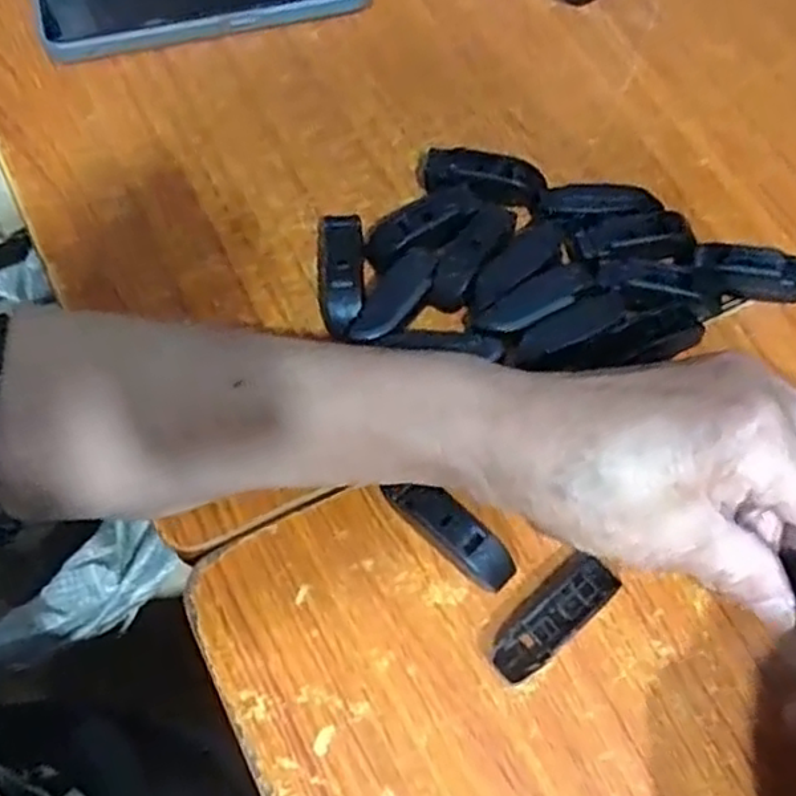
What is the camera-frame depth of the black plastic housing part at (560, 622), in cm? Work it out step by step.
Edges: (496, 671), (603, 564)
Real span parallel to the image plane ≈ 5.5 cm
Apparent span = √((603 - 496)² + (671 - 564)²) = 151 px
Focal length ≈ 830 px
Distance = focal length · real span / apparent span = 830 · 5.5 / 151 = 30.2 cm
